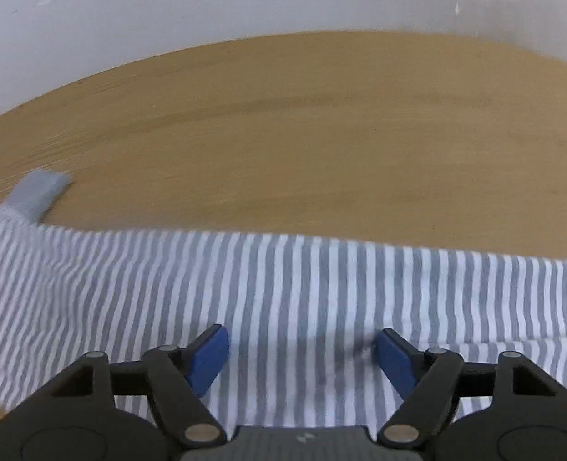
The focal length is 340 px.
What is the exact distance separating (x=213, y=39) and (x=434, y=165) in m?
0.32

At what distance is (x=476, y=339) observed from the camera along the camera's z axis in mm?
153

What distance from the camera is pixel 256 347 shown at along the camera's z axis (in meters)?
0.16

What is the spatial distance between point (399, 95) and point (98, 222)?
0.28 meters

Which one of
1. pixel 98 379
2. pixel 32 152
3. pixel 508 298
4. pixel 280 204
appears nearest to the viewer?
pixel 98 379

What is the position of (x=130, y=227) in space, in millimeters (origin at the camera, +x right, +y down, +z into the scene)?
(-110, -3, 228)

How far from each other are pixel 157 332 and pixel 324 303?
0.10 metres

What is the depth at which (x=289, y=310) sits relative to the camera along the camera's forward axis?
17.1 centimetres

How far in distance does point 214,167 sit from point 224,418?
17.9cm

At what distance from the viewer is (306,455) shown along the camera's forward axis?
51 mm

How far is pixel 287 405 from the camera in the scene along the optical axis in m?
0.14

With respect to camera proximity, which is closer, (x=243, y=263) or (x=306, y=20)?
(x=243, y=263)

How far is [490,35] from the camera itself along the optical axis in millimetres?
352

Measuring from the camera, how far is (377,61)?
0.32 meters

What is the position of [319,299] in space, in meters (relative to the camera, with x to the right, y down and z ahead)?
(0.018, 0.036, 0.173)

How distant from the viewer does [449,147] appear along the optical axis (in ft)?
0.79

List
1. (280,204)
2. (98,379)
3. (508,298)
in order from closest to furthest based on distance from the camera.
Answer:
1. (98,379)
2. (508,298)
3. (280,204)

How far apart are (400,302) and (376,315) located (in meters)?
0.01

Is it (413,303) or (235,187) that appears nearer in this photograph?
(413,303)

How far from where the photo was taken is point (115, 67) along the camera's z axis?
1.305ft

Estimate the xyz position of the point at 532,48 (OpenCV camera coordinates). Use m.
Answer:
(0.355, -0.274, 0.347)

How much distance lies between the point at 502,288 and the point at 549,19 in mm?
443

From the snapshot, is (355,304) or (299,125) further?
(299,125)
